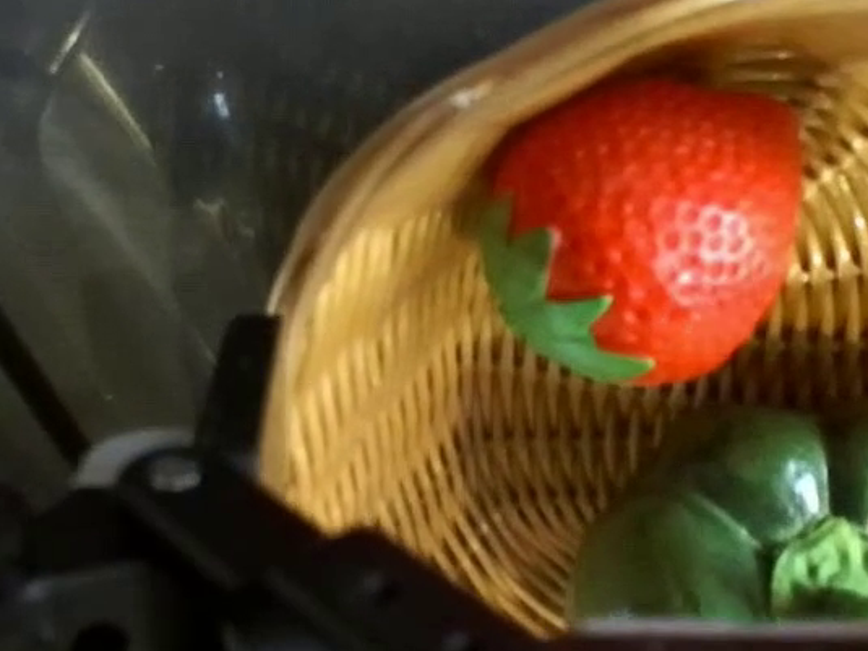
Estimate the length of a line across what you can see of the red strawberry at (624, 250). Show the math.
True size ≈ 4.4 cm
Endpoints: (598, 381), (661, 75)
Size in pixels = √((661 − 598)² + (381 − 75)²) = 312 px
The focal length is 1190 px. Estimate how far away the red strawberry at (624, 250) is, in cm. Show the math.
Depth = focal length × true size / size in pixels = 1190 × 4.4 / 312 = 16.8 cm
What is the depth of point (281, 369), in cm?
14.6
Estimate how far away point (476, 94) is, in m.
0.15
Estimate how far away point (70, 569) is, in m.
0.11
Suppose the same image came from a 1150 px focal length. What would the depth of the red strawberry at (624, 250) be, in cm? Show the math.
Depth = focal length × true size / size in pixels = 1150 × 4.4 / 312 = 16.2 cm
